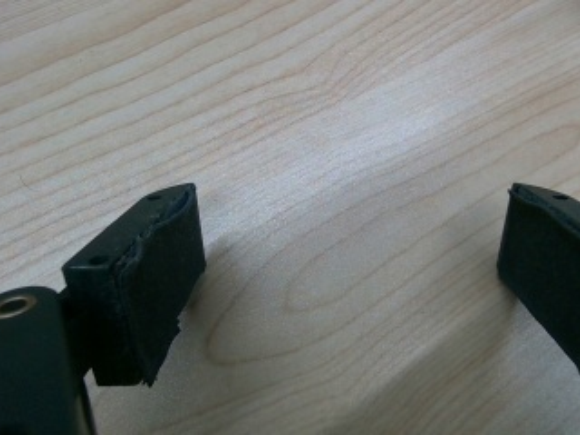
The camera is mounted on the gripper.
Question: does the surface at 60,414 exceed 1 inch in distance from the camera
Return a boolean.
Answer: true

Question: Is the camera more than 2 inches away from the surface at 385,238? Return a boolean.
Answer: true

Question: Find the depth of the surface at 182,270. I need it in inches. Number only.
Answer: 3.3

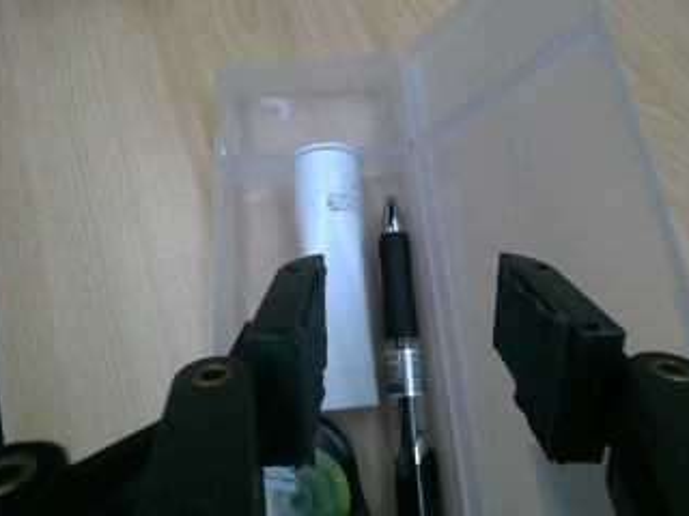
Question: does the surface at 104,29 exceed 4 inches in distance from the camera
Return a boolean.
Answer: true

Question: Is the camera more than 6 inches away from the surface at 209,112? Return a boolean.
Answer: true

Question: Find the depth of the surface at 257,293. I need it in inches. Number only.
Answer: 6.8

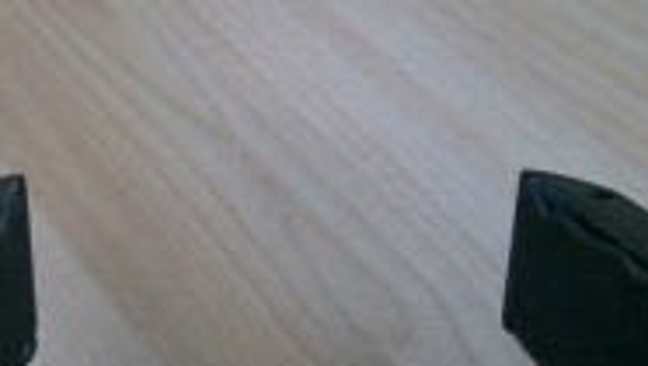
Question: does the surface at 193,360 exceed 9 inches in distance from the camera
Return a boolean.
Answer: false

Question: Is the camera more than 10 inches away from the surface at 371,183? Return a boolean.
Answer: false

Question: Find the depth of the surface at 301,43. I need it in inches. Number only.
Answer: 6.5

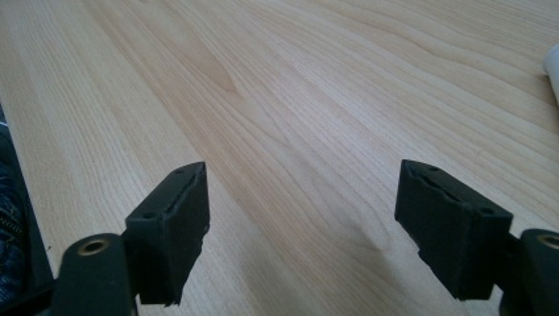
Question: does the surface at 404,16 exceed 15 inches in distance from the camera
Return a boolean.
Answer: false

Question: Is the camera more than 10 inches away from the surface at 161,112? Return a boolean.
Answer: false

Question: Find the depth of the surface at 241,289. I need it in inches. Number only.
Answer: 4.5

